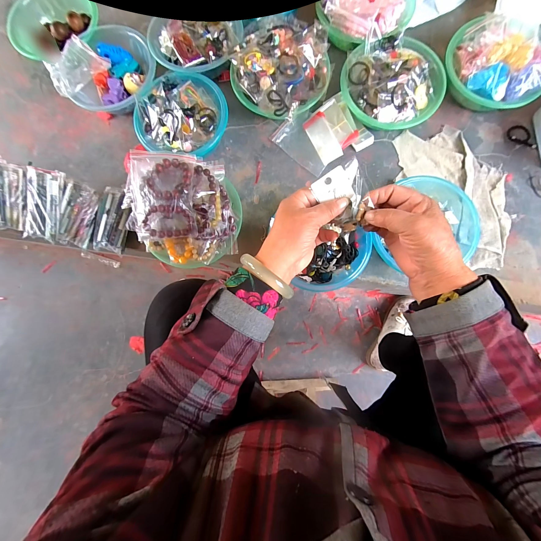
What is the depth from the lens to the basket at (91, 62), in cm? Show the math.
Edge pixels: (44, 66), (156, 66)
Real size across the view ~ 29.1 cm
Size in the image = 156 - 44 = 112 px
Focal length ~ 240 px
Distance from the camera = focal length * real size / size in the image = 240 * 29.1 / 112 = 62.4 cm
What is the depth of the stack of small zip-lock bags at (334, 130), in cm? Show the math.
Edge pixels: (314, 112), (342, 155)
Real size across the view ~ 13.1 cm
Size in the image = sqrt((342 - 314)**2 + (155 - 112)**2) = 51 px
Distance from the camera = focal length * real size / size in the image = 240 * 13.1 / 51 = 61.6 cm
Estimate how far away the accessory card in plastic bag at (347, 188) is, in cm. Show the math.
Edge pixels: (326, 172), (358, 225)
Real size across the view ~ 7.3 cm
Size in the image = sqrt((358 - 326)**2 + (225 - 172)**2) = 62 px
Distance from the camera = focal length * real size / size in the image = 240 * 7.3 / 62 = 28.3 cm
